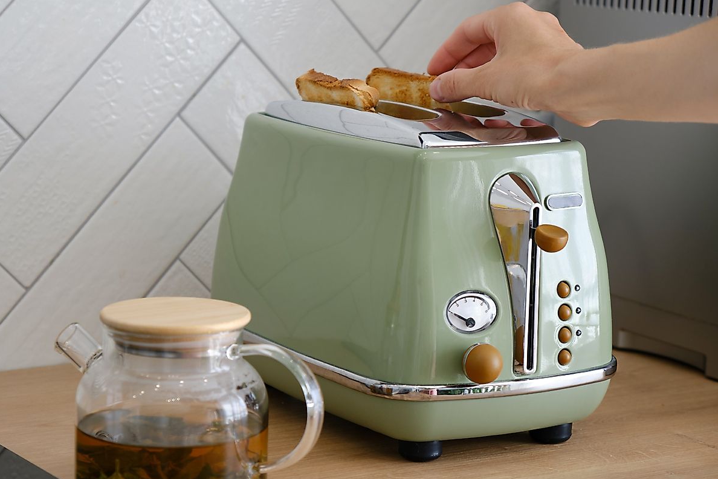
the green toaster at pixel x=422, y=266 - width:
239 mm
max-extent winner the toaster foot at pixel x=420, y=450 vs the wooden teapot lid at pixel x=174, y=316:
the wooden teapot lid
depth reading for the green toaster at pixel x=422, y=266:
1021 mm
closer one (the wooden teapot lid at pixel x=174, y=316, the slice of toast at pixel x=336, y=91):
the wooden teapot lid
